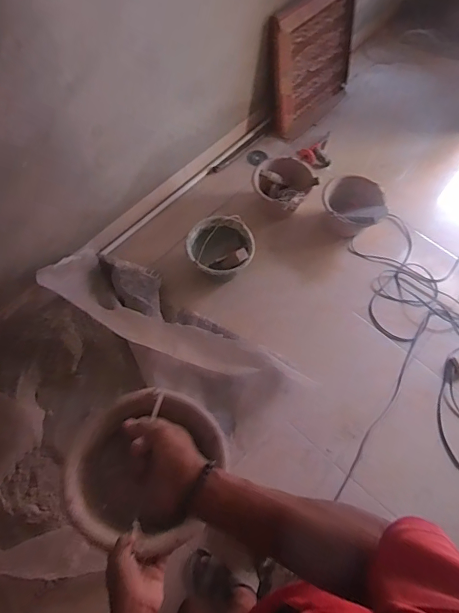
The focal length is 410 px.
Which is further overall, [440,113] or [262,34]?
[440,113]

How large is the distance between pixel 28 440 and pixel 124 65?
114.2 centimetres

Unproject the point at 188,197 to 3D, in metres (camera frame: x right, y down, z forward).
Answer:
(-0.180, -0.479, 1.785)

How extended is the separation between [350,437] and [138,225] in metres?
1.139

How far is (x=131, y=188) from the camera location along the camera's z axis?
1.549 m

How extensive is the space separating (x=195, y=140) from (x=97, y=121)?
507 mm

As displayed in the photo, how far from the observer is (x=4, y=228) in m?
1.234

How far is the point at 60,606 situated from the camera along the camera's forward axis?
3.610 feet

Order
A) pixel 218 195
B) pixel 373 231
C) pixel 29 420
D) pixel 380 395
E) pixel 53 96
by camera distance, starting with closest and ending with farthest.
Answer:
1. pixel 53 96
2. pixel 29 420
3. pixel 380 395
4. pixel 373 231
5. pixel 218 195

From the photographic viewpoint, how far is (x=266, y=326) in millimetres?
1537

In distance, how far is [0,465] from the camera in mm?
1179

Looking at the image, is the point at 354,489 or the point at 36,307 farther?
the point at 36,307

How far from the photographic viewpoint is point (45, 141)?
1.152 m

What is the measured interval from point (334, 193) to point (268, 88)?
53.8 cm

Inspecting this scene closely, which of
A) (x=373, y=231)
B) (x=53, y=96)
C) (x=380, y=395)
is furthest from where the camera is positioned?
(x=373, y=231)

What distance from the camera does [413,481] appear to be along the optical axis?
131.9 centimetres

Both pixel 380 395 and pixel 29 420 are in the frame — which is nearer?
pixel 29 420

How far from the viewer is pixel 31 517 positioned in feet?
3.838

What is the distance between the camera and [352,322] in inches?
59.55

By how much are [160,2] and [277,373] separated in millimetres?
1157

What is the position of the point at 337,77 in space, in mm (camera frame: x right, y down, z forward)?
(505, -1070, 1900)

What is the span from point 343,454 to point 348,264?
0.712 m

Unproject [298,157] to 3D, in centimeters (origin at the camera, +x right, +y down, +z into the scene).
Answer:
(30.3, -65.2, 178.0)
